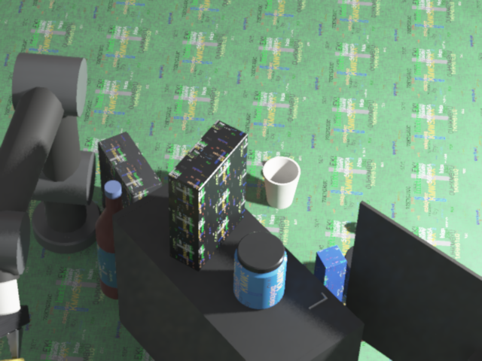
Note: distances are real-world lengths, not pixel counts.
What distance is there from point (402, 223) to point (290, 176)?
0.251 meters

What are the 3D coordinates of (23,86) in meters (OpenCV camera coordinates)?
(-0.384, -0.166, 2.499)

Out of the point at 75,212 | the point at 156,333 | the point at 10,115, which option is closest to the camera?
the point at 156,333

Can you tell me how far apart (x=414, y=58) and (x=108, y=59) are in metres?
0.699

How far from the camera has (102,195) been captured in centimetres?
288.8

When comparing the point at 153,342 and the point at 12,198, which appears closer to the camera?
the point at 12,198

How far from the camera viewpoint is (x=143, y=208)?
2511mm

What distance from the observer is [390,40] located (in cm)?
326.4

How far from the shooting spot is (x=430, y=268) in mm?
2337

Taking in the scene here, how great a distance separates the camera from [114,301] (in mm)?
2771

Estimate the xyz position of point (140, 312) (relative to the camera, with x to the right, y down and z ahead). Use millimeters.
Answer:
(-186, 245, 2616)

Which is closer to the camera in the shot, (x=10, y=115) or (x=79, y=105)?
(x=79, y=105)

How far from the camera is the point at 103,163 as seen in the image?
2790 millimetres

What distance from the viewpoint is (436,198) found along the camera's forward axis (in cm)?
296.1

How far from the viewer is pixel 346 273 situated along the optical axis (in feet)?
8.962

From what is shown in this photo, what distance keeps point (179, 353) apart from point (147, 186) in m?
0.342

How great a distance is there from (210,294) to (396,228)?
33.5 cm
